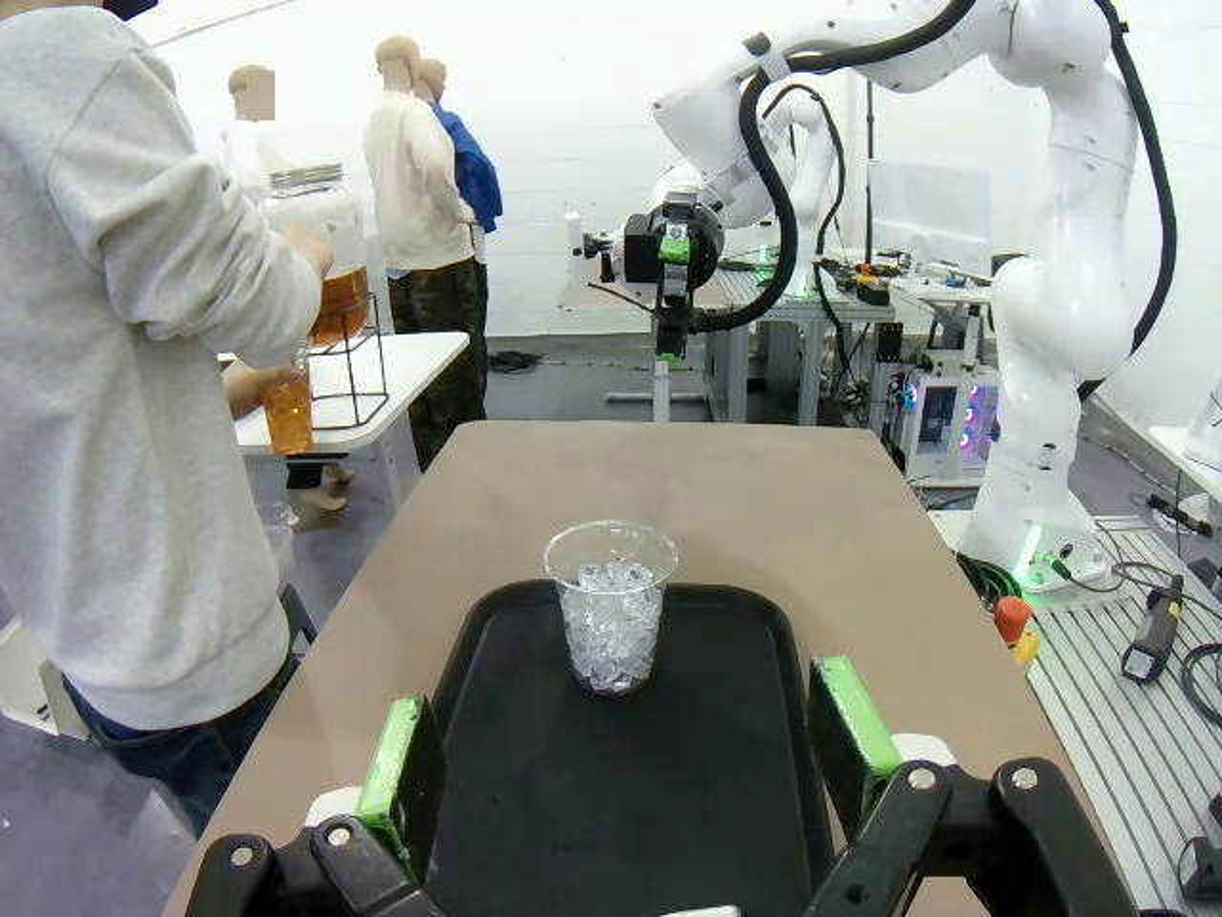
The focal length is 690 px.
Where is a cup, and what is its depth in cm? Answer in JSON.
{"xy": [608, 564], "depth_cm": 50.1}
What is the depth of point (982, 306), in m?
2.389
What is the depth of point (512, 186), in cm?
374.7
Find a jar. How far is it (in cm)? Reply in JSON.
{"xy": [312, 199], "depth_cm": 82.0}
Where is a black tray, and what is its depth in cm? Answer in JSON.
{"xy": [673, 797], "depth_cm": 41.3}
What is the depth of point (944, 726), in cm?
45.9
